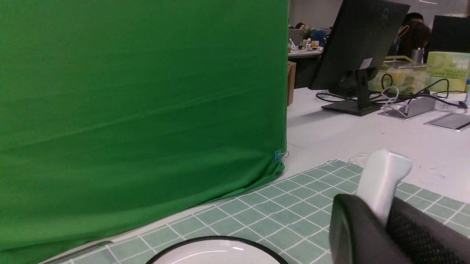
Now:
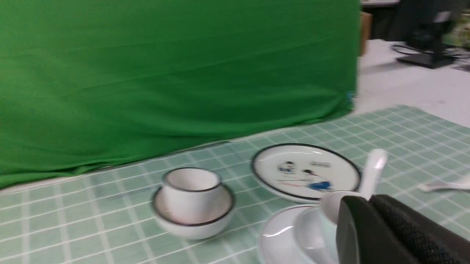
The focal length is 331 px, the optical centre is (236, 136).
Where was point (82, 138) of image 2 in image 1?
out of view
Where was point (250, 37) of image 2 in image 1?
[134, 89]
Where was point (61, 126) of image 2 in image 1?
out of view
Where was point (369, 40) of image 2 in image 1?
[295, 89]
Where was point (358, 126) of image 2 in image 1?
[290, 194]
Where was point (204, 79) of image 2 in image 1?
[61, 152]
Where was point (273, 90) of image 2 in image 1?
[176, 158]
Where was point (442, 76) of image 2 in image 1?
[371, 123]
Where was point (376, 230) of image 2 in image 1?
on the gripper
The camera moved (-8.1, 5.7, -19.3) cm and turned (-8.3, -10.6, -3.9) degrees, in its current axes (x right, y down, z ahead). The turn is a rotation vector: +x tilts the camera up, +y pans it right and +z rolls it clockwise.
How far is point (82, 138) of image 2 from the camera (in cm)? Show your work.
In image 1: out of view, so can't triangulate
Estimated depth ≈ 59.2 cm
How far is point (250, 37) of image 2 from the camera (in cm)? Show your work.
In image 1: (134, 89)
Lens distortion: small
Without the rotation = (134, 89) rotated by (8.3, 10.6, 3.9) degrees = (201, 37)
Parallax in x = 201 - 250 = -49 px
Pixels from centre = 201 - 236 = -35 px
Depth = (focal length · move right - pixels from centre · move ahead) / parallax = (331 · (-8.1) - (-35) · (-19.3)) / (-49) = (-2681.1 - 675.5) / (-49) = -3356.6 / (-49) = 68.5 cm
